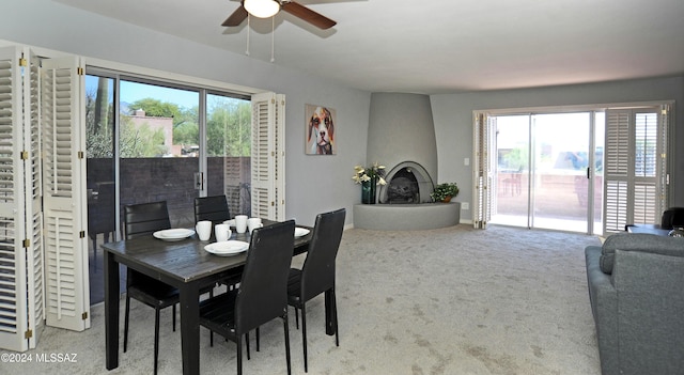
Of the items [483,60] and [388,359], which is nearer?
[388,359]

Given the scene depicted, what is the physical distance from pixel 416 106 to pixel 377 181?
1527 mm

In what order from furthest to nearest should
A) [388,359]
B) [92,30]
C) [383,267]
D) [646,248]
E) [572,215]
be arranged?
[572,215], [383,267], [92,30], [388,359], [646,248]

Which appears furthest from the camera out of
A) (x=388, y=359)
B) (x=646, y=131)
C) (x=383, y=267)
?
(x=646, y=131)

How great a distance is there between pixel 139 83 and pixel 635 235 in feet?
13.0

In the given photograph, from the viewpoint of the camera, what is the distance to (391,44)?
403 cm

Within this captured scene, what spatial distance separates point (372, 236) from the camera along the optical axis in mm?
6125

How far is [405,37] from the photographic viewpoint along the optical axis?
3.82m

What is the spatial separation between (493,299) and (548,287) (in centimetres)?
71

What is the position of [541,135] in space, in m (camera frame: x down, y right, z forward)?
(-0.89, 3.39, 6.80)

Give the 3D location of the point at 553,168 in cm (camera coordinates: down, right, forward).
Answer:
(-33, 358, 679)

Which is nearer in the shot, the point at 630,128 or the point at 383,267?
the point at 383,267

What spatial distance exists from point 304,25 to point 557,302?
323cm

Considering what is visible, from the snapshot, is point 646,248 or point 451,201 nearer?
point 646,248

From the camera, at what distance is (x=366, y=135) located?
700 centimetres

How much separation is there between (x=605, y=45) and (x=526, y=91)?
259 centimetres

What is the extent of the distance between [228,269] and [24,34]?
239 centimetres

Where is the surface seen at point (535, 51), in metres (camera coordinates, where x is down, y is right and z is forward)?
(-1.45, 2.08, 4.28)

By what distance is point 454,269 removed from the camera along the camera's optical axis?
4387 mm

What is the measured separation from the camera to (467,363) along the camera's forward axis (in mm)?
2404

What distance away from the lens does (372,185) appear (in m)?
6.82

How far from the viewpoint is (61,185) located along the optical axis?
2.83m

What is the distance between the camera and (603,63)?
4.77 metres
